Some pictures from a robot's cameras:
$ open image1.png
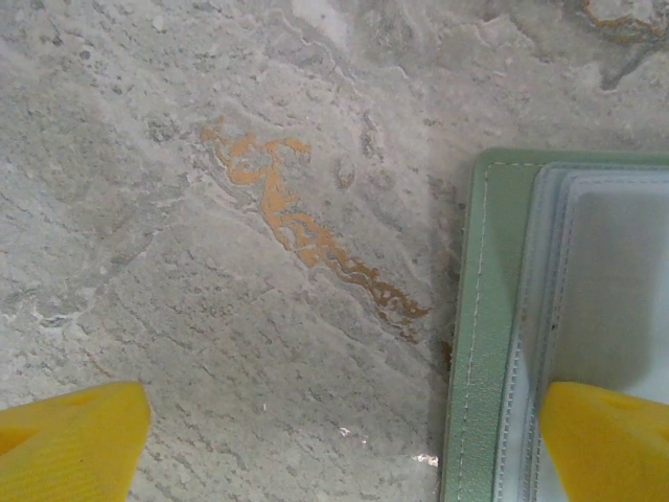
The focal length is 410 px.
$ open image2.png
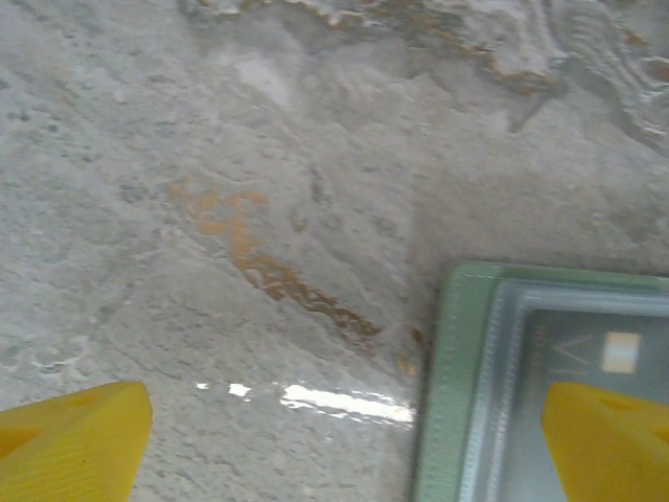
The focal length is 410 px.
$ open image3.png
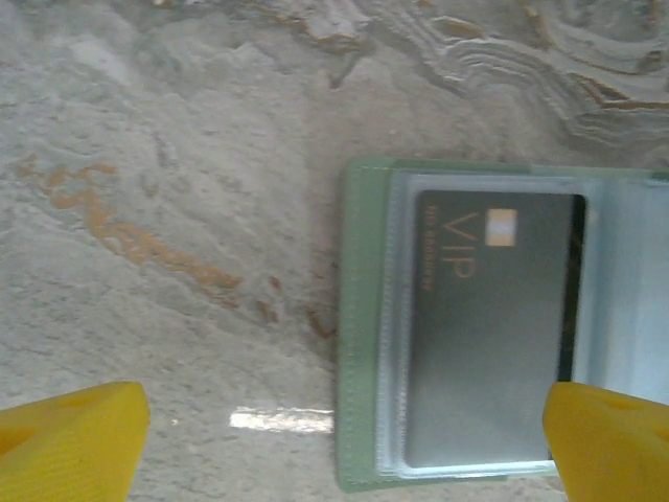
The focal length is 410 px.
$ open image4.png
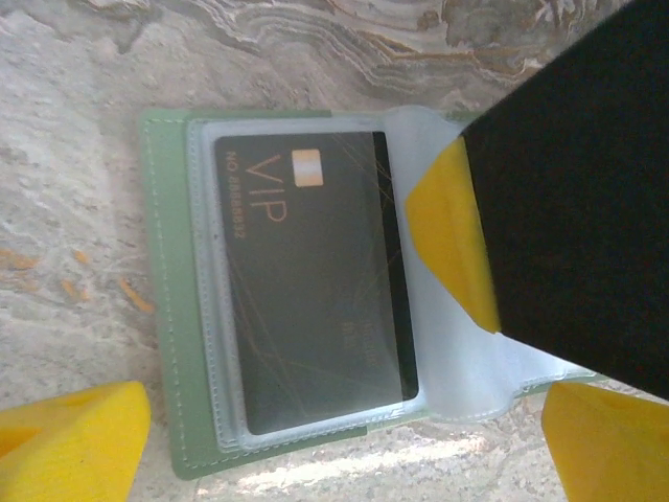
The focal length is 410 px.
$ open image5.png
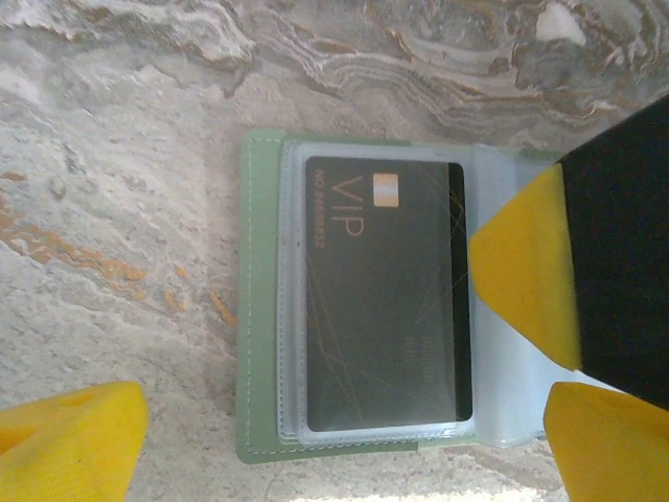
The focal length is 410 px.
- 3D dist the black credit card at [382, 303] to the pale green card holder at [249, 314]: 42 mm
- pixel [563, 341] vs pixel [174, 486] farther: pixel [174, 486]
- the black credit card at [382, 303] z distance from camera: 130 mm
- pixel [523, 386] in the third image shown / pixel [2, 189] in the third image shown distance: 167 mm
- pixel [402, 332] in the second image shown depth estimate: 118 mm
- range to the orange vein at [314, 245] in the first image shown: 102 mm
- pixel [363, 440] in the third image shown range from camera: 128 mm
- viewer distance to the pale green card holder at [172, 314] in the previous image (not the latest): 116 mm
